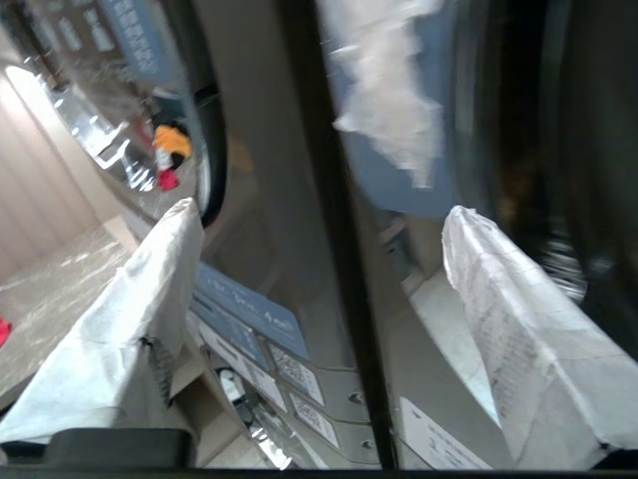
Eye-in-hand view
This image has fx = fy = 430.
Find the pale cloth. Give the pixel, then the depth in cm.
[390, 100], 15.6 cm

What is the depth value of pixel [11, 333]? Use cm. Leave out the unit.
116.3

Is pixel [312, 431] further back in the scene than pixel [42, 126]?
No.

